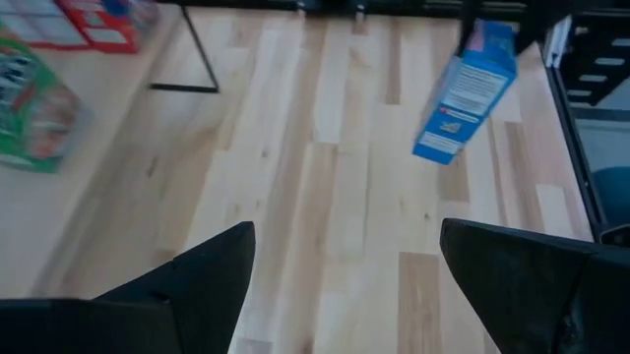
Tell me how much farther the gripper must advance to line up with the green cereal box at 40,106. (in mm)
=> 157 millimetres
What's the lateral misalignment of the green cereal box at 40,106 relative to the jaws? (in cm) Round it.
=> 23 centimetres to the left
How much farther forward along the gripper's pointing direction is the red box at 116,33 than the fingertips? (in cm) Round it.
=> 25 centimetres
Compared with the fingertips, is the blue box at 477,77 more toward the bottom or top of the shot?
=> top
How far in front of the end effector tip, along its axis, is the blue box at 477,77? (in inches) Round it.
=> 7 inches
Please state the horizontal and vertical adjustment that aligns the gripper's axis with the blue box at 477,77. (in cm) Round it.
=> 12 centimetres to the right, 5 centimetres up
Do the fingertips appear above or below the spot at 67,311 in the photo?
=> above
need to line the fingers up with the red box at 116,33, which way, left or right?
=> left
